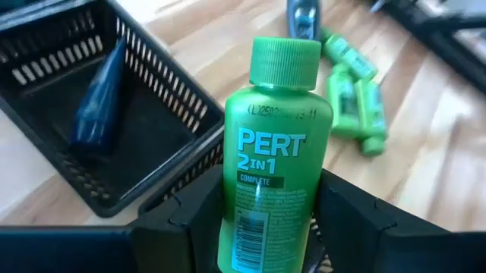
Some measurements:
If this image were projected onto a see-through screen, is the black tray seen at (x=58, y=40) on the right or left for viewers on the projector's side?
Left
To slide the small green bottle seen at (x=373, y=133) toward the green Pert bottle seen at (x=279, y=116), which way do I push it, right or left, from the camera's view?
Left
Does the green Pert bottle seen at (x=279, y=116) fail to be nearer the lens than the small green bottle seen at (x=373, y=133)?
No
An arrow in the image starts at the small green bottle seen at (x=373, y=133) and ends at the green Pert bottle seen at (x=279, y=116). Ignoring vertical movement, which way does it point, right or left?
Left
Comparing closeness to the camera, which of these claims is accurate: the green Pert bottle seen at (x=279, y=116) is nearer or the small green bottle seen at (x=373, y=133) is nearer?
The green Pert bottle is nearer
